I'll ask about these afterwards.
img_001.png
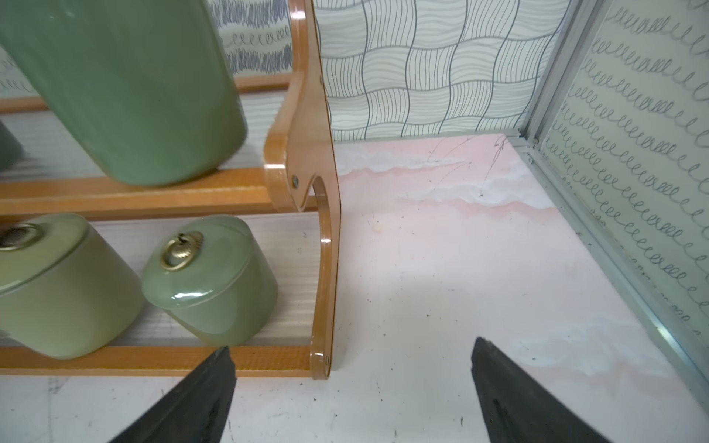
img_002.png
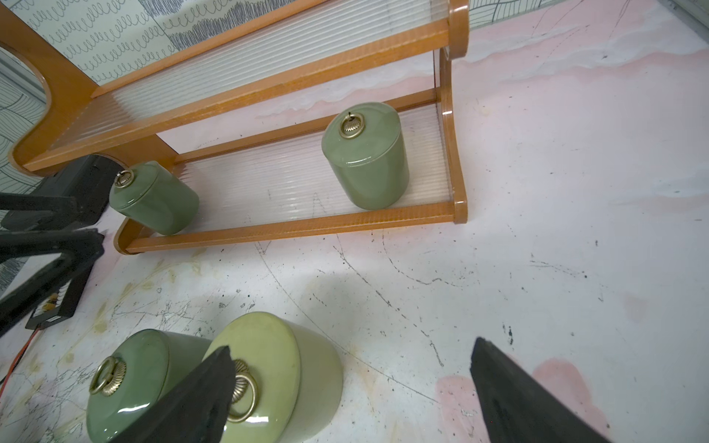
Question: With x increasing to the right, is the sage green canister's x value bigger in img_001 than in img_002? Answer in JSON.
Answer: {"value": "no"}

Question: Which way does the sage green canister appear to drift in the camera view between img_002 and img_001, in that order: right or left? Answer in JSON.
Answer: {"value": "left"}

